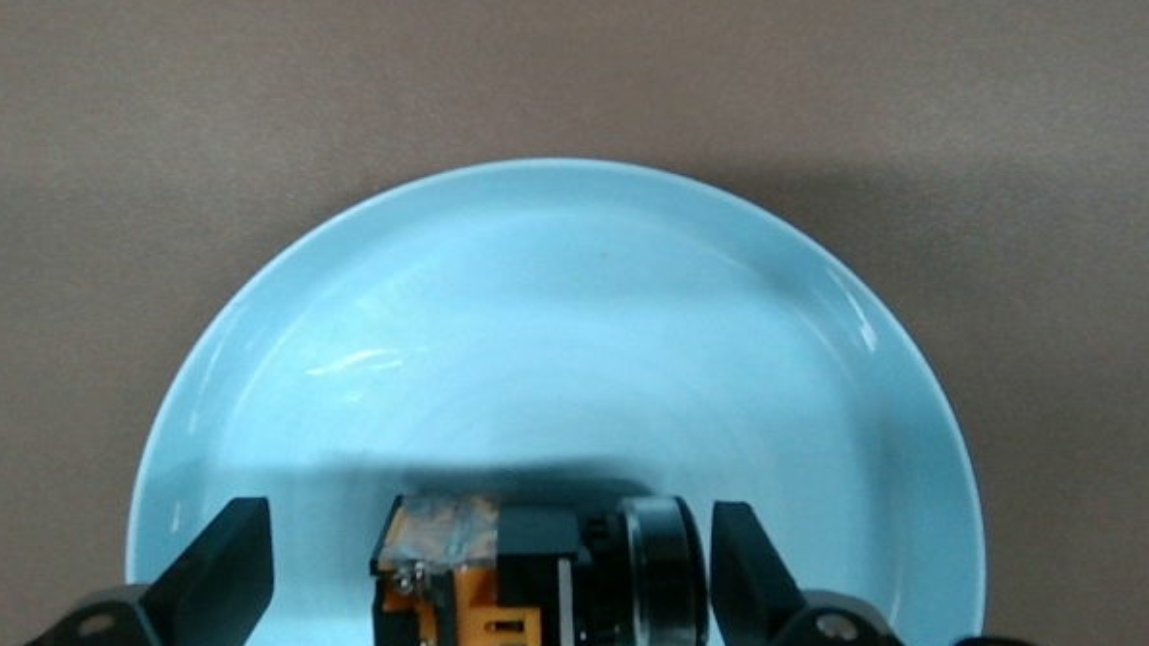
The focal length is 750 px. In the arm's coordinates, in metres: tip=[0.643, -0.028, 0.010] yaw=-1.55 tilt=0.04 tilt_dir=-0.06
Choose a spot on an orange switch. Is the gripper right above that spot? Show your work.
Orange switch: at (533, 596)
Going straight down, the gripper lands at: (491, 543)
Gap right in the picture ≈ 0.009 m
Gap up in the picture ≈ -0.002 m
Picture right, in the arm's axes = (cos(yaw), sin(yaw)) = (cos(-1.55), sin(-1.55)) = (0.021, -1.000)
Picture up, in the arm's axes = (-sin(yaw), cos(yaw)) = (1.000, 0.021)
Move = gap right · picture right + gap up · picture up = 0.009 · (0.021, -1.000) + (-0.002) · (1.000, 0.021) = (-0.002, -0.009) m
New position = tip + move = (0.643, -0.028) + (-0.002, -0.009) = (0.641, -0.037) m
Distance to move = √((-0.002)² + (-0.009)²) = 0.009 m
Lined up (within 0.02 m)? 0.009 < 0.02, so yes
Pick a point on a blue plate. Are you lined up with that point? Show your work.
Blue plate: at (552, 292)
Going straight down, the gripper lands at: (491, 543)
Gap right in the picture ≈ 0.014 m
Gap up in the picture ≈ 0.055 m
Picture right, in the arm's axes = (cos(yaw), sin(yaw)) = (cos(-1.55), sin(-1.55)) = (0.021, -1.000)
Picture up, in the arm's axes = (-sin(yaw), cos(yaw)) = (1.000, 0.021)
Move = gap right · picture right + gap up · picture up = 0.014 · (0.021, -1.000) + 0.055 · (1.000, 0.021) = (0.055, -0.013) m
New position = tip + move = (0.643, -0.028) + (0.055, -0.013) = (0.698, -0.041) m
Distance to move = √(0.055² + (-0.013)²) = 0.057 m
Lined up (within 0.02 m)? 0.057 ≥ 0.02, so no
